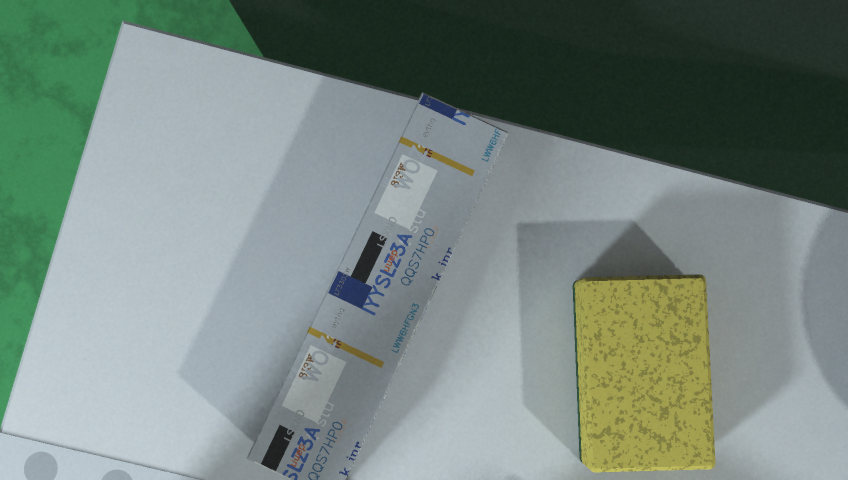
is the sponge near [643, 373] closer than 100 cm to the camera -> yep
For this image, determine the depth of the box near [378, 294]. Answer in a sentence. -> The camera depth at the box near [378, 294] is 46.4 cm.
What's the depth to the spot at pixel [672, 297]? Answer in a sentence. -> In camera coordinates, the spot at pixel [672, 297] has a depth of 47.1 cm.
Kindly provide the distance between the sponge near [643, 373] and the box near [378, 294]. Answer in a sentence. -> A straight line from the sponge near [643, 373] to the box near [378, 294] would be 13.2 cm long.
